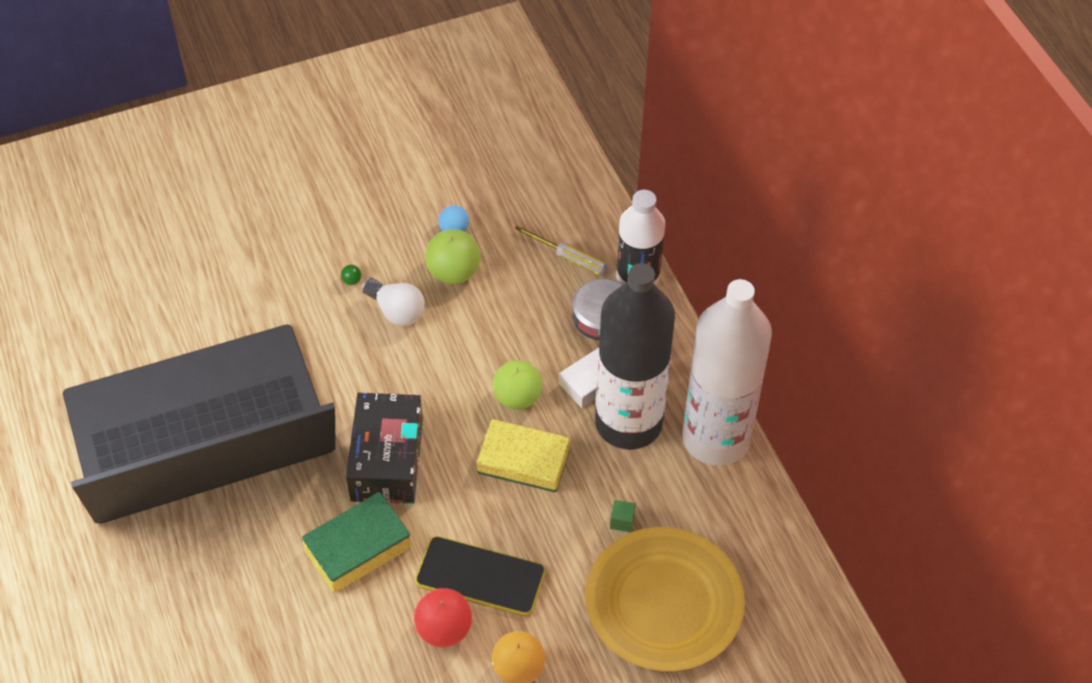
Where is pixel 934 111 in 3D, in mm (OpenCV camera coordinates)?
(457, -271, 1984)

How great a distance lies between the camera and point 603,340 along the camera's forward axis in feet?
6.575

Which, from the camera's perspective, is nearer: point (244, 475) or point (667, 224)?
point (244, 475)

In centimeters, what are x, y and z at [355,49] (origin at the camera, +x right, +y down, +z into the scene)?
(-29.0, -44.3, 256.6)

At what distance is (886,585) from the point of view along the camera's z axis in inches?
101.93

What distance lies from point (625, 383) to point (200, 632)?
587 millimetres

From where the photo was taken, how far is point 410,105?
8.202ft

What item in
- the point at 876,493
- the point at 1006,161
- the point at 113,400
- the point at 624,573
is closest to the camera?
the point at 1006,161

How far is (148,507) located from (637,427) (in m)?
0.617

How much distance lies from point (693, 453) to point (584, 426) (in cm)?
14.4

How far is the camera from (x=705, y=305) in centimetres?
298.6

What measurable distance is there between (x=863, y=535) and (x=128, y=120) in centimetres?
127.9

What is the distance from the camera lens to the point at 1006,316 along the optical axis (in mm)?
1974

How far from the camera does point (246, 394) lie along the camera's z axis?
2.186 meters

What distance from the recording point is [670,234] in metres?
3.052

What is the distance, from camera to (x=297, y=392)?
7.182 feet

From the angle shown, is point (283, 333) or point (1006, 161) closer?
point (1006, 161)
